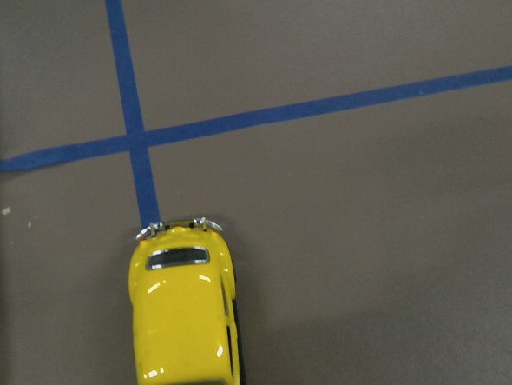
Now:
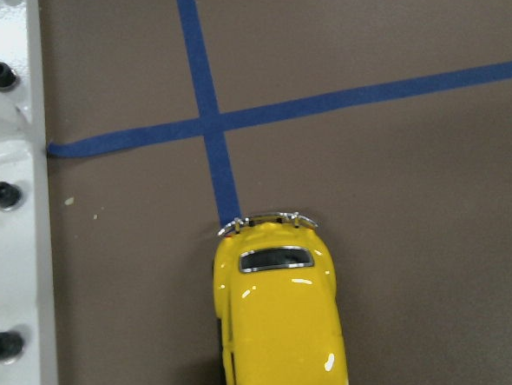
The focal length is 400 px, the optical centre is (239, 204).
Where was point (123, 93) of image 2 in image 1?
[58, 113]
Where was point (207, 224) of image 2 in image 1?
[131, 230]
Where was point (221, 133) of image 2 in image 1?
[145, 149]
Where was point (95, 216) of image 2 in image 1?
[29, 224]
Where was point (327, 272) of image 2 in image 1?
[226, 269]
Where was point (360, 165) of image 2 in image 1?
[265, 176]
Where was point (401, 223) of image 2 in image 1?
[298, 226]
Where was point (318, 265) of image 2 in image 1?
[214, 262]
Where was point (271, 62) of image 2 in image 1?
[192, 86]
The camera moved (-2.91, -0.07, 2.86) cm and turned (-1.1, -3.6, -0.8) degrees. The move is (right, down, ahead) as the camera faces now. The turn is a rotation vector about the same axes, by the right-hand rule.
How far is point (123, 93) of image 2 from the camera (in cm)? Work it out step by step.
Match in image 1: (58, 113)
Lens distortion: small
Corrected for the turn = (58, 113) rotated by (1.1, 3.6, 0.8) degrees = (88, 105)
Shift in x = 88 - 123 = -35 px
Pixels from centre = 88 - 239 = -151 px
Depth = (focal length * move right - pixels from centre * move ahead) / shift = (400 * (-2.91) - (-151) * 2.86) / (-35) = (-1164 - (-431.86)) / (-35) = -732.14 / (-35) = 20.9 cm
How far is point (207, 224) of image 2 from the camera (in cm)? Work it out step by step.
Match in image 1: (131, 230)
Lens distortion: small
Corrected for the turn = (131, 230) rotated by (1.1, 3.6, 0.8) degrees = (157, 221)
Shift in x = 157 - 207 = -50 px
Pixels from centre = 157 - 239 = -82 px
Depth = (focal length * move right - pixels from centre * move ahead) / shift = (400 * (-2.91) - (-82) * 2.86) / (-50) = (-1164 - (-234.52)) / (-50) = -929.48 / (-50) = 18.6 cm
